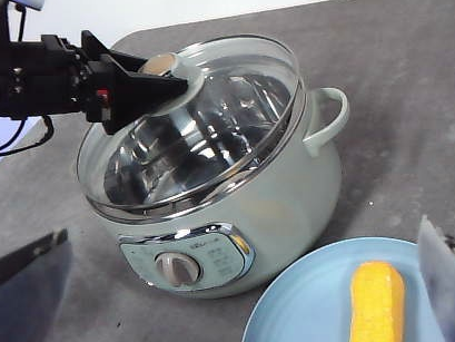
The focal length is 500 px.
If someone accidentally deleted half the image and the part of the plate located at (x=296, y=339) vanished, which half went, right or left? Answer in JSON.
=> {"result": "right"}
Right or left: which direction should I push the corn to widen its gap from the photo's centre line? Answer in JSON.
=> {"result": "right"}
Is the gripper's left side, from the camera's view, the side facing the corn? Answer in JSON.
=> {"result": "no"}
